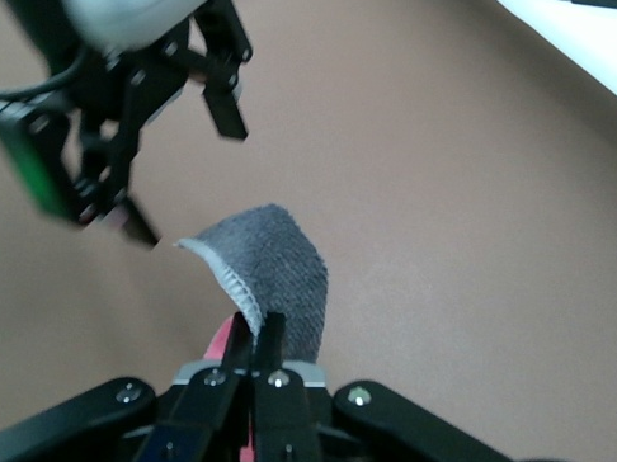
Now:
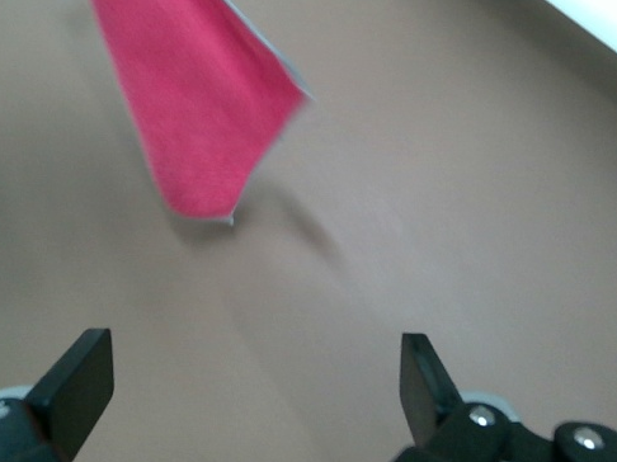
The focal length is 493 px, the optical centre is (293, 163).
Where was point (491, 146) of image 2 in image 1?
[530, 216]
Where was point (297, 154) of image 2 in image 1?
[327, 205]
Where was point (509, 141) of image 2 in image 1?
[549, 212]
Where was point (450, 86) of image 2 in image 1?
[488, 150]
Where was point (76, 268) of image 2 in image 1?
[86, 303]
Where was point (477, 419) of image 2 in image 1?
on the gripper
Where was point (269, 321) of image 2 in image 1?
hidden
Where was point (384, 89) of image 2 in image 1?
[420, 147]
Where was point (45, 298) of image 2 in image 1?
[49, 333]
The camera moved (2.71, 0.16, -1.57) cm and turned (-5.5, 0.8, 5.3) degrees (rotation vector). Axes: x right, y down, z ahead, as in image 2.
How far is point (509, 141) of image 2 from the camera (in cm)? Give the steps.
In image 1: (549, 212)
Lens distortion: small
With the camera's turn undone = (549, 212) rotated by (5.5, -0.8, -5.3) degrees = (541, 141)
Disparity in x = 541 - 509 = 32 px
Pixels from centre = 541 - 293 = 248 px
Depth = (focal length * move right - pixels from centre * move ahead) / disparity = (493 * 2.71 - 248 * (-1.57)) / 32 = (1336.03 - (-389.36)) / 32 = 1725.39 / 32 = 53.9 cm
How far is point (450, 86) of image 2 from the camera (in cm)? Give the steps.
In image 1: (488, 150)
Lens distortion: small
With the camera's turn undone = (488, 150) rotated by (5.5, -0.8, -5.3) degrees = (478, 85)
Disparity in x = 478 - 450 = 28 px
Pixels from centre = 478 - 293 = 185 px
Depth = (focal length * move right - pixels from centre * move ahead) / disparity = (493 * 2.71 - 185 * (-1.57)) / 28 = (1336.03 - (-290.45)) / 28 = 1626.48 / 28 = 58.1 cm
